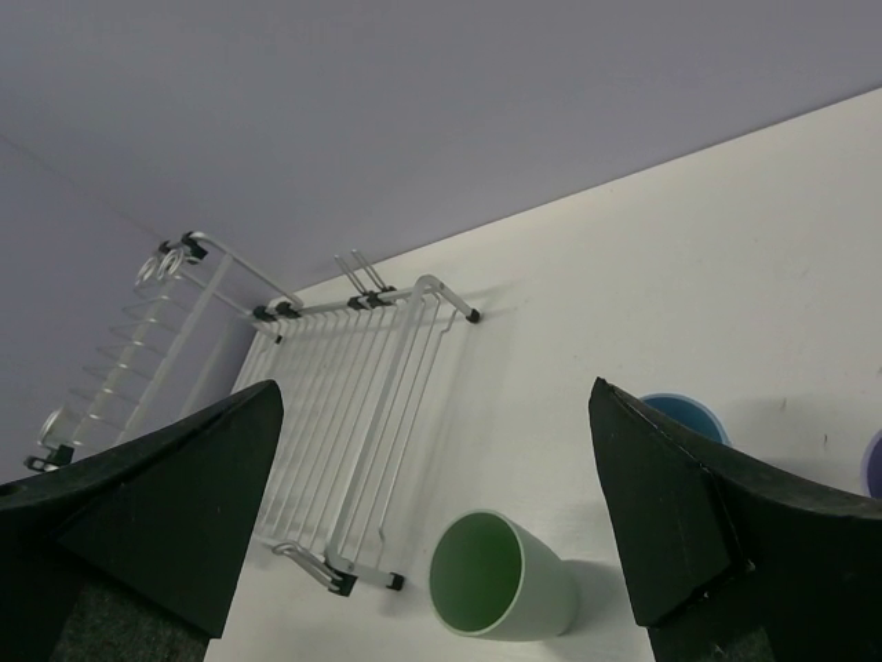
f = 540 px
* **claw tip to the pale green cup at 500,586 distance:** 323 mm.
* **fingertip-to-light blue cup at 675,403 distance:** 237 mm.
